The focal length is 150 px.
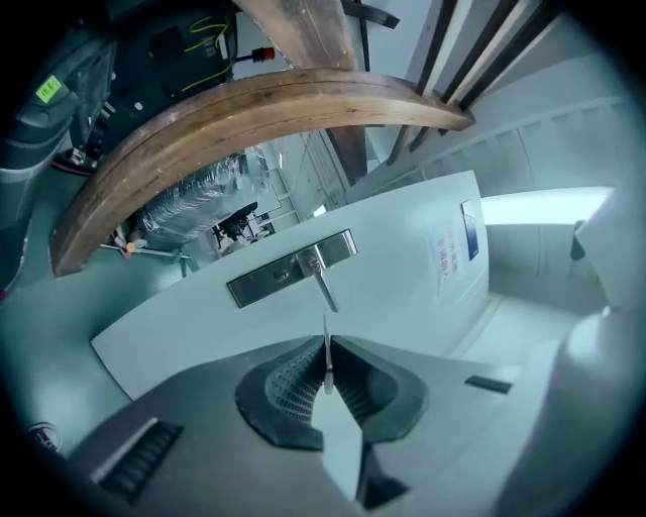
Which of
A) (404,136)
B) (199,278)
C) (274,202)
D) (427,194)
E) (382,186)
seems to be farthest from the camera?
(274,202)

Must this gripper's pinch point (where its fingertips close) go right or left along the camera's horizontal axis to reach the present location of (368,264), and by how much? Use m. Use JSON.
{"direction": "right", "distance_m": 0.121}

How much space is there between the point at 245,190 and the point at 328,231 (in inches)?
33.71

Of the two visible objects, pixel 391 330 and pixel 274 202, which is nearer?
pixel 391 330

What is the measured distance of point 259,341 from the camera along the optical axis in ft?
1.218

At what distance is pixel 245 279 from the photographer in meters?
0.348

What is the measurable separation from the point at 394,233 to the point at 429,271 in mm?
228

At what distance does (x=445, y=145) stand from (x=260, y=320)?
5.442ft

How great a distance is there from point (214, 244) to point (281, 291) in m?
2.953

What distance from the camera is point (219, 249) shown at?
2.838 meters

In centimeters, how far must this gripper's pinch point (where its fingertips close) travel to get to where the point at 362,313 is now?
37.3

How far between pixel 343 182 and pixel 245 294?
9.342ft

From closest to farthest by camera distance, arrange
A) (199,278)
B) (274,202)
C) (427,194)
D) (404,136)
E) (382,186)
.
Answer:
(199,278) → (427,194) → (404,136) → (382,186) → (274,202)

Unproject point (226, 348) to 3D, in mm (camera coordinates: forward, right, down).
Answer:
(347, -275, 252)

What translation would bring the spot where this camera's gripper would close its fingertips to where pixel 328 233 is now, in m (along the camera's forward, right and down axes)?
(0.286, 0.001, -0.120)

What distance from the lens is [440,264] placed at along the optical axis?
531 millimetres

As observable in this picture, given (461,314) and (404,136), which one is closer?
(461,314)

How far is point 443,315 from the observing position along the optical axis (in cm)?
57.4

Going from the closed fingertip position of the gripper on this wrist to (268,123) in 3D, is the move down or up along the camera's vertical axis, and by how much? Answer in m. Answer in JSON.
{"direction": "up", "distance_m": 0.444}

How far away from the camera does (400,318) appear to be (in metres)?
0.494

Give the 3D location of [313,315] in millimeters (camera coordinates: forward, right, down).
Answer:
(406, -32, 157)

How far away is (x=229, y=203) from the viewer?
975 mm

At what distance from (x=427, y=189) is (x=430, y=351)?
0.727 meters

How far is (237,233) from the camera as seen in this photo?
3094mm

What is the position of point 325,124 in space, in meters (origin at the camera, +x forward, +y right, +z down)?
(0.442, 0.002, -0.481)

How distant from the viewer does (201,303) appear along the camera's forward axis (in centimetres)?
32.4

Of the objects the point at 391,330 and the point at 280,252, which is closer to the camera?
the point at 280,252
